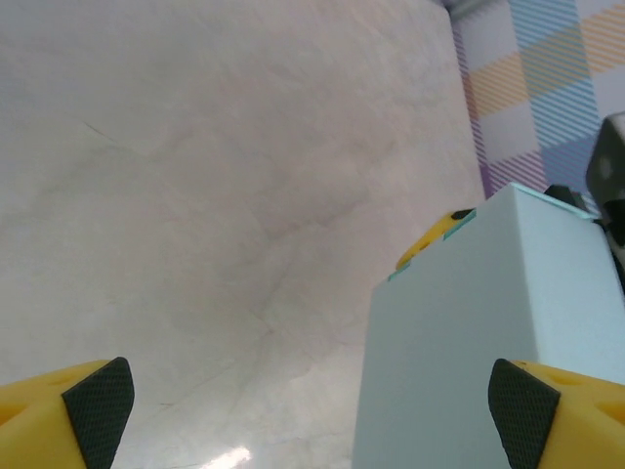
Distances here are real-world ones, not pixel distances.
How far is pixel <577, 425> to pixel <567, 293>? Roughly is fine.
0.07 m
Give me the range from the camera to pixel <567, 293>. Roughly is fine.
0.13 m
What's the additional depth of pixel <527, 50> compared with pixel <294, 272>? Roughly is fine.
0.29 m
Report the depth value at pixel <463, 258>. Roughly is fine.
0.15 m
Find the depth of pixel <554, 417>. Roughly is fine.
0.07 m
